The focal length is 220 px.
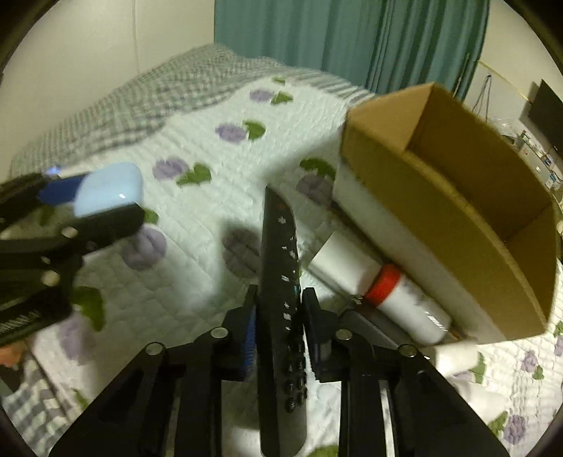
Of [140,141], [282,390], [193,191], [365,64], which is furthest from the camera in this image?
[365,64]

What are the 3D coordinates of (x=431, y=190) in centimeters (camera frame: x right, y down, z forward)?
(8.2, -2.5, 9.7)

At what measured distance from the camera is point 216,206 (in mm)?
194

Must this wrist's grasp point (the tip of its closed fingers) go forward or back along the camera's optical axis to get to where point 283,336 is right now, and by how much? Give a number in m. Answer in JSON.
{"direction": "back", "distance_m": 0.040}

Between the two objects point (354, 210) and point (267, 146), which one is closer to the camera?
point (354, 210)

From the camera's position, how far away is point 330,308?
0.16m

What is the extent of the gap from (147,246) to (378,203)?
183 millimetres

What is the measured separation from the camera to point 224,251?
17.1 cm

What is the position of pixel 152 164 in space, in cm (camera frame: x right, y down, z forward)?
(-14.6, -8.1, 20.5)

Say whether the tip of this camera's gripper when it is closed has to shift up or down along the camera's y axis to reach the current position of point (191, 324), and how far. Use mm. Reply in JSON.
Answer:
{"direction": "down", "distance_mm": 25}

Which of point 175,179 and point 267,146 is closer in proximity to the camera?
point 175,179

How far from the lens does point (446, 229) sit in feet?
0.33

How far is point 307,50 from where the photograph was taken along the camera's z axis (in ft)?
3.13

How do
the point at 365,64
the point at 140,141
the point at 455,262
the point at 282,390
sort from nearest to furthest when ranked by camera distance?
1. the point at 282,390
2. the point at 455,262
3. the point at 140,141
4. the point at 365,64

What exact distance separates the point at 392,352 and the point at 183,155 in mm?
259

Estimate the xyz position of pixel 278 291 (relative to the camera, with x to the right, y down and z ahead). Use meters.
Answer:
(-0.001, 0.027, 0.102)

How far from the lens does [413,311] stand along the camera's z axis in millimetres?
132

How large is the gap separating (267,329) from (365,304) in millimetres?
88

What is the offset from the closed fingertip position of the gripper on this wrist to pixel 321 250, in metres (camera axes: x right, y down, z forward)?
(0.031, -0.025, 0.043)

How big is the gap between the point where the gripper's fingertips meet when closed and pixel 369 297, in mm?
68

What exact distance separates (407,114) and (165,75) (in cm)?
58.3

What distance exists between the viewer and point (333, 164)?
0.788 ft

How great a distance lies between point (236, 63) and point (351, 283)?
0.65 metres

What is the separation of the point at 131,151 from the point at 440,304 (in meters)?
0.36

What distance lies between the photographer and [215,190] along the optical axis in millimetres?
203

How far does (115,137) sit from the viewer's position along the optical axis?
0.20 meters

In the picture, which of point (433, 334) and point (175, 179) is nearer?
point (433, 334)
